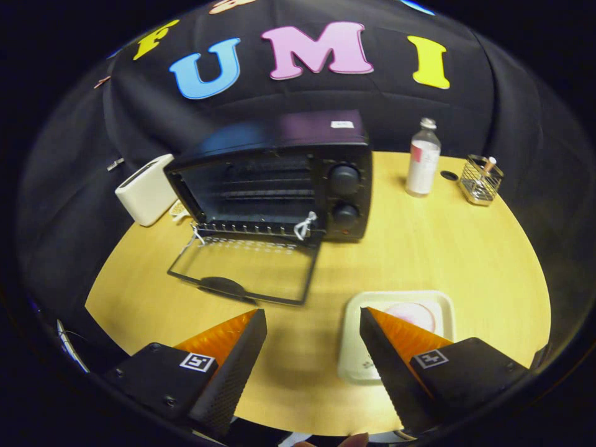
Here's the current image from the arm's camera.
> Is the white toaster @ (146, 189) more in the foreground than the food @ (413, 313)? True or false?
false
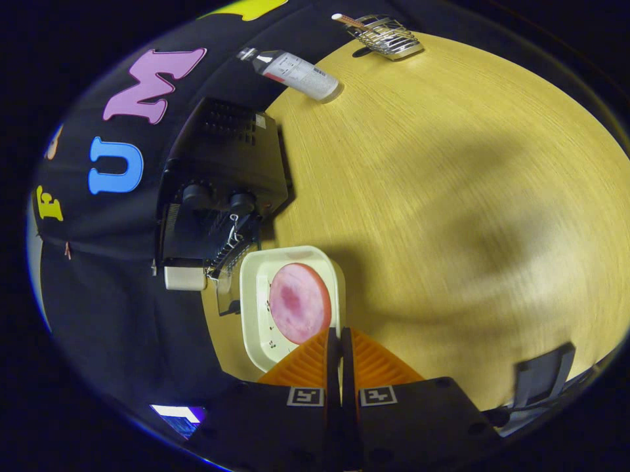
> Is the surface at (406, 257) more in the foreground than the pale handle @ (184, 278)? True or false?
true
